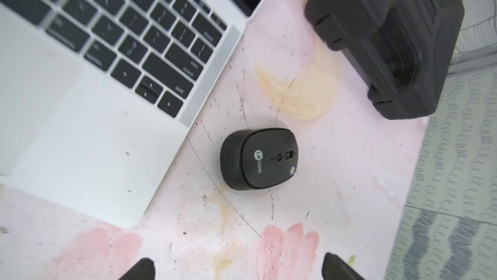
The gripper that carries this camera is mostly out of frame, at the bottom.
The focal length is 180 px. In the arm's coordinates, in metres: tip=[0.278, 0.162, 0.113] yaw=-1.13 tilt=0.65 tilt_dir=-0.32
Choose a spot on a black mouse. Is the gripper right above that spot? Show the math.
Black mouse: at (259, 158)
Going straight down, the gripper lands at: (191, 213)
Offset right in the image ≈ 0.059 m
Offset up in the image ≈ 0.052 m
Image right, in the arm's axes = (cos(yaw), sin(yaw)) = (cos(-1.13), sin(-1.13)) = (0.427, -0.904)
Image up, in the arm's axes = (-sin(yaw), cos(yaw)) = (0.904, 0.427)
Move = offset right × image right + offset up × image up = 0.059 × (0.427, -0.904) + 0.052 × (0.904, 0.427) = (0.072, -0.031) m
Goal = tip + move = (0.278, 0.162) + (0.072, -0.031) = (0.350, 0.131) m
Distance to move = √(0.072² + (-0.031)²) = 0.078 m
Lined up (within 0.02 m)? 0.078 ≥ 0.02, so no
